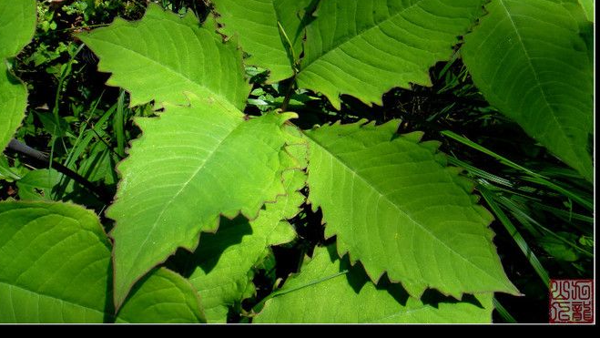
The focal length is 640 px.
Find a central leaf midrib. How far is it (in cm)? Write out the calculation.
Pixel: (399, 209)
Edges: (308, 136), (501, 281)
Apparent span = √((501 − 308)² + (281 − 136)²) = 241 px
Real span ≈ 14.4 cm
Distance = focal length × real span ÷ apparent span = 640 × 14.4 ÷ 241 = 38.2 cm
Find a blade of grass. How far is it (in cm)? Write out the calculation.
Pixel: (523, 169)
Edges: (442, 130), (592, 207)
Apparent span = √((592 − 442)² + (207 − 130)²) = 169 px
Real span ≈ 11.9 cm
Distance = focal length × real span ÷ apparent span = 640 × 11.9 ÷ 169 = 45.1 cm
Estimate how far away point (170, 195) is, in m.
0.334
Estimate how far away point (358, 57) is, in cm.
39.7
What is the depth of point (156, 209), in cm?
32.9
